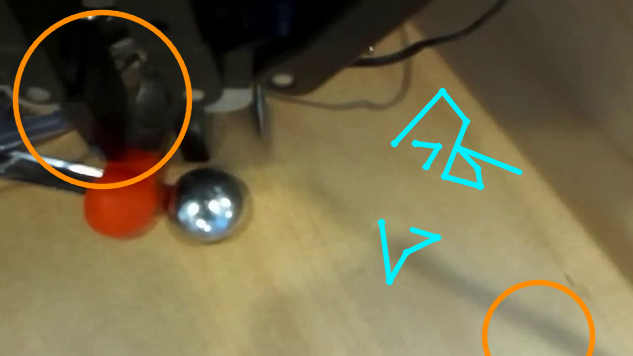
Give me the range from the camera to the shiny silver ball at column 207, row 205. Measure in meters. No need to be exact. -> 0.16m.
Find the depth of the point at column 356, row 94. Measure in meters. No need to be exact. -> 0.18m.
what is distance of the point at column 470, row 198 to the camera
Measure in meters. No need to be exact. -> 0.17m.
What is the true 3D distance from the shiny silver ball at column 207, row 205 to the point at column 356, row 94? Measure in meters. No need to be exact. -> 0.06m.
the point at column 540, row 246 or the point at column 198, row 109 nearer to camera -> The point at column 198, row 109.
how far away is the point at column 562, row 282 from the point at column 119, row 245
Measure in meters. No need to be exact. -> 0.12m.
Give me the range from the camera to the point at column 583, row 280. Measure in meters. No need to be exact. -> 0.16m.
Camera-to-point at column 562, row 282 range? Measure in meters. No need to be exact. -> 0.16m.
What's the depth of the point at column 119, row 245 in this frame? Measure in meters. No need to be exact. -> 0.16m.
